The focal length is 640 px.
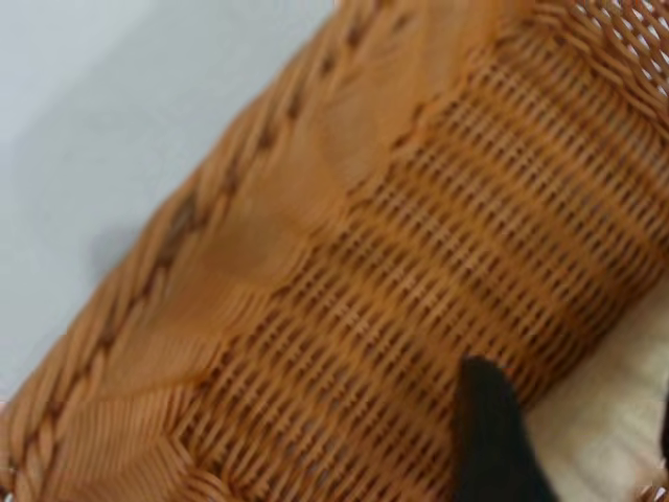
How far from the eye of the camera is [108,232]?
0.705 feet

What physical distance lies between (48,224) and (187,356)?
65 mm

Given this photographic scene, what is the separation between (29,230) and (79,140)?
0.034 metres

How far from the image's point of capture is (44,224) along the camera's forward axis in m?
0.211

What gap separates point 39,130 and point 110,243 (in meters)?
0.044

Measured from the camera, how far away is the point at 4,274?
0.205 meters

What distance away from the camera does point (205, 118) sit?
0.225 meters

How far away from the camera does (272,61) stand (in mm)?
231

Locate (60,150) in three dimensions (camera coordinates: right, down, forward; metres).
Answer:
(-0.094, -0.036, 0.215)

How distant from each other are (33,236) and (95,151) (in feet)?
0.114

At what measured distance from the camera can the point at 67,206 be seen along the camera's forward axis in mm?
214

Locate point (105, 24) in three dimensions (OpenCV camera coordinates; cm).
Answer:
(-8.0, -7.9, 21.9)

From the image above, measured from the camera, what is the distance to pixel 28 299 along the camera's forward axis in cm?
20.4

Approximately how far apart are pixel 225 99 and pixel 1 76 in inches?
2.80

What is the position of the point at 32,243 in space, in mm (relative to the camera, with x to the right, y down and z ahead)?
(-100, -5, 210)

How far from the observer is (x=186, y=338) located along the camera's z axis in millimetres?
197

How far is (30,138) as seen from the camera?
213mm

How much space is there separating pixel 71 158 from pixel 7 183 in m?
0.021
